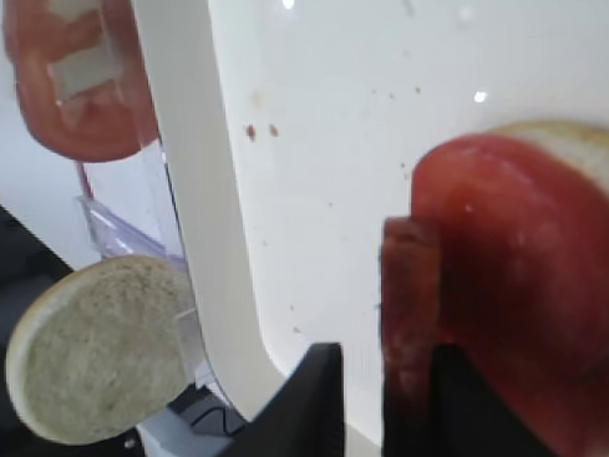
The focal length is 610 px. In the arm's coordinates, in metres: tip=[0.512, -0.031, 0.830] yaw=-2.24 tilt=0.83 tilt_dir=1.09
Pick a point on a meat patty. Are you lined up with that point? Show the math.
Meat patty: at (410, 361)
Going straight down, the gripper lands at: (474, 293)
Error right in the picture ~ 0.015 m (measured in the arm's xy plane; from this camera angle, the point appears left of the landing spot)
Error up in the picture ~ 0.013 m (measured in the arm's xy plane; from this camera angle, the point appears below the landing spot)
Picture right, in the arm's axes = (cos(yaw), sin(yaw)) = (cos(-2.24), sin(-2.24)) = (-0.620, -0.784)
Picture up, in the arm's axes = (-sin(yaw), cos(yaw)) = (0.784, -0.620)
Move = error right * picture right + error up * picture up = 0.015 * (-0.620, -0.784) + 0.013 * (0.784, -0.620) = (0.001, -0.020) m
Goal = tip + move = (0.512, -0.031) + (0.001, -0.020) = (0.513, -0.051) m
Length of the move = sqrt(0.001**2 + (-0.020)**2) = 0.02002 m
Lined up (within 0.02 m)? 0.02002 >= 0.02, so no
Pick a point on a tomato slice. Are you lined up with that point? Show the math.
Tomato slice: at (534, 319)
Going straight down, the gripper lands at: (474, 293)
Error right in the picture ~ 0.016 m
Error up in the picture ~ 0.001 m
Picture right, in the arm's axes = (cos(yaw), sin(yaw)) = (cos(-2.24), sin(-2.24)) = (-0.620, -0.784)
Picture up, in the arm's axes = (-sin(yaw), cos(yaw)) = (0.784, -0.620)
Move = error right * picture right + error up * picture up = 0.016 * (-0.620, -0.784) + 0.001 * (0.784, -0.620) = (-0.009, -0.013) m
Goal = tip + move = (0.512, -0.031) + (-0.009, -0.013) = (0.503, -0.044) m
Length of the move = sqrt((-0.009)**2 + (-0.013)**2) = 0.016 m
Lined up (within 0.02 m)? 0.016 < 0.02, so yes
